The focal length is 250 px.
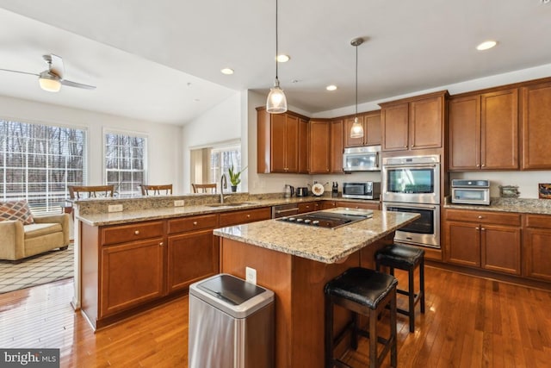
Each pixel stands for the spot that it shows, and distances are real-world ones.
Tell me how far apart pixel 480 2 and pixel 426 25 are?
39cm

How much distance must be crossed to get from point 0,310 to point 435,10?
475cm

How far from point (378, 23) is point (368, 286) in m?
2.26

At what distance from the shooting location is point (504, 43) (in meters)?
2.60

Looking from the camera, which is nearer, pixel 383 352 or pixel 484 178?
pixel 383 352

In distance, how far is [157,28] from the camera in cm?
233

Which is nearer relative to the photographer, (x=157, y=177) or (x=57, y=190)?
(x=57, y=190)

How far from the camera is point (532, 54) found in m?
2.84

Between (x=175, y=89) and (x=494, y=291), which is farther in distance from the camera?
(x=175, y=89)

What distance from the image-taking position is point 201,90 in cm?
500

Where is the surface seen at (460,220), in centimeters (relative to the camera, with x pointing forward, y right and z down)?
(325, 243, 48)

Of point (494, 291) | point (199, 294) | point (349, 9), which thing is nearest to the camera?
point (199, 294)

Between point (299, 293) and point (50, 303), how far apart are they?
270 cm

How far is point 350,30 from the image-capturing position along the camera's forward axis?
2.38m

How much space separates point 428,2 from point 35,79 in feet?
17.5

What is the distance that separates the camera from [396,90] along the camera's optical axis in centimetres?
399

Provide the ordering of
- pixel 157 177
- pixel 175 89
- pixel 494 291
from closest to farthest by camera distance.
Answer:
1. pixel 494 291
2. pixel 175 89
3. pixel 157 177

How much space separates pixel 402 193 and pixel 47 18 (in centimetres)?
443

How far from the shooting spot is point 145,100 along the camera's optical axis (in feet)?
16.6

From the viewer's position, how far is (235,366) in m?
1.21

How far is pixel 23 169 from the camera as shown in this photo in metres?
4.54

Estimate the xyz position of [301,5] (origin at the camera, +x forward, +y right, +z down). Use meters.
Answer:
(2.02, 0.21, -1.45)

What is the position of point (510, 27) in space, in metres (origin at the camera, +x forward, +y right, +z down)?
(2.32, 2.20, -1.47)
